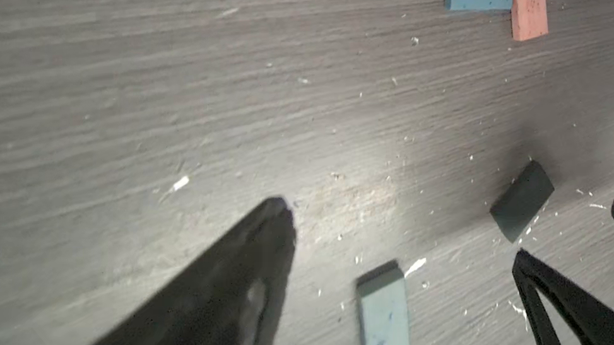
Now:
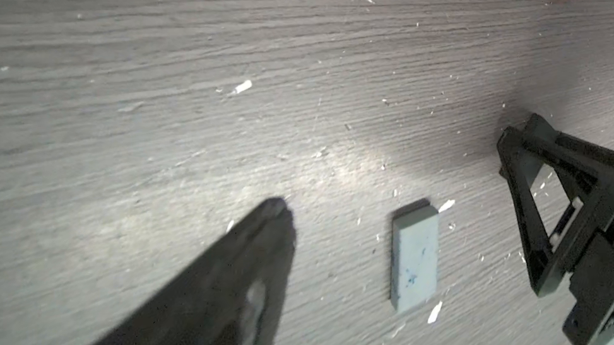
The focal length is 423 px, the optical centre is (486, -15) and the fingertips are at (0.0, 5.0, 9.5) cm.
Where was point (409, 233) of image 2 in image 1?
[371, 300]
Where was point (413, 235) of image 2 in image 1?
[377, 302]
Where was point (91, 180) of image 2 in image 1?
[40, 289]
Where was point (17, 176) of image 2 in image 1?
out of view
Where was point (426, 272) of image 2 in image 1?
[397, 335]
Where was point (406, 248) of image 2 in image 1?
[370, 315]
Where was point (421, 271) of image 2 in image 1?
[390, 336]
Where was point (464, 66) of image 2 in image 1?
[419, 126]
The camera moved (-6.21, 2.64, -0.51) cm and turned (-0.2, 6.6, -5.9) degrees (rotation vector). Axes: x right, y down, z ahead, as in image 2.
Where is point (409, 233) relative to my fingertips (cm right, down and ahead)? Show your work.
Match in image 1: (371, 300)
Lens distortion: small
Corrected for the turn = (371, 300) rotated by (0.2, -6.6, 5.9) degrees = (284, 295)
Parallax in x = 284 - 409 = -125 px
Pixels from centre = 284 - 486 = -202 px
Depth = (focal length * move right - pixels from centre * move ahead) / parallax = (423 * (-6.21) - (-202) * (-0.51)) / (-125) = (-2626.83 - 103.02) / (-125) = -2729.85 / (-125) = 21.8 cm
Right of the camera ~ -4.0 cm
Down from the camera ~ 12.0 cm
Offset = (right, down, depth) - fingertips = (-4.0, 12.0, 21.8) - (0.0, 5.0, 9.5) = (-4.0, 7.0, 12.3) cm
Between the fingers? no
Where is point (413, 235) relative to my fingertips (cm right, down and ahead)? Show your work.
Match in image 1: (377, 302)
Lens distortion: small
Corrected for the turn = (377, 302) rotated by (0.2, -6.6, 5.9) degrees = (290, 297)
Parallax in x = 290 - 413 = -123 px
Pixels from centre = 290 - 486 = -196 px
Depth = (focal length * move right - pixels from centre * move ahead) / parallax = (423 * (-6.21) - (-196) * (-0.51)) / (-123) = (-2626.83 - 99.96) / (-123) = -2726.79 / (-123) = 22.2 cm
Right of the camera ~ -3.9 cm
Down from the camera ~ 12.3 cm
Offset = (right, down, depth) - fingertips = (-3.9, 12.3, 22.2) - (0.0, 5.0, 9.5) = (-3.9, 7.3, 12.7) cm
Between the fingers? no
